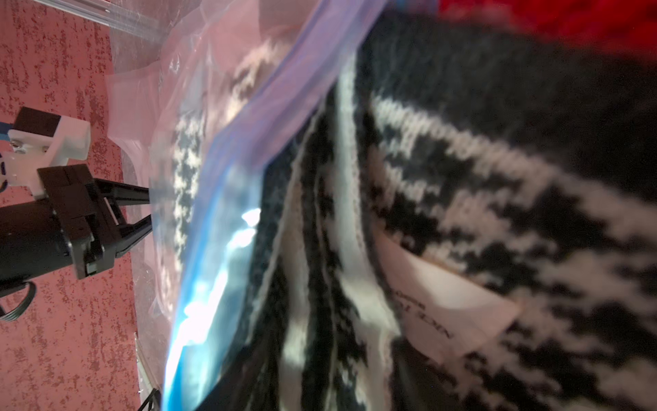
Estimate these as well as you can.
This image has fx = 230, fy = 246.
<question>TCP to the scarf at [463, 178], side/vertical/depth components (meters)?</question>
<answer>Move the gripper 0.039 meters right, 0.064 meters up and 0.000 meters back.</answer>
